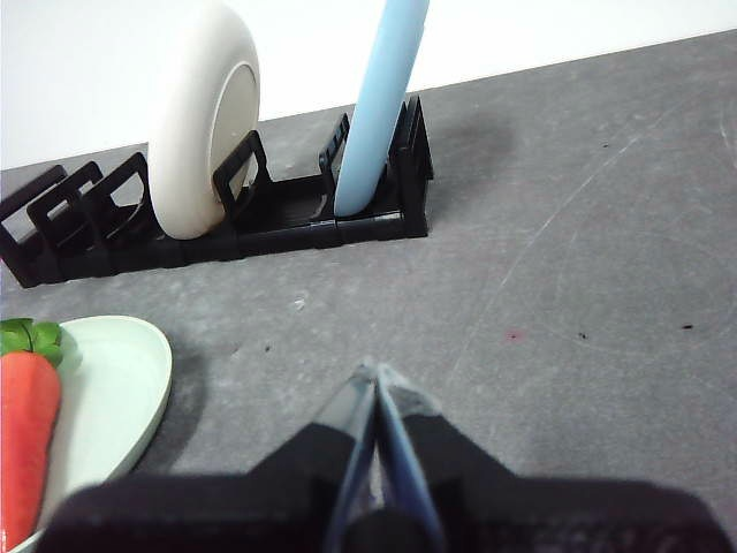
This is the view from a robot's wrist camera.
the spot at column 153, row 468 z distance from camera: 283 mm
farther from camera (the spot at column 419, row 153 vs the spot at column 190, row 375): the spot at column 419, row 153
depth to the spot at column 65, row 195: 487 mm
depth reading for the spot at column 241, row 198: 487 mm
the spot at column 190, row 375 to the spot at column 419, row 153 dist: 251 mm
line length the spot at column 241, row 198 to the spot at column 153, row 468: 270 mm
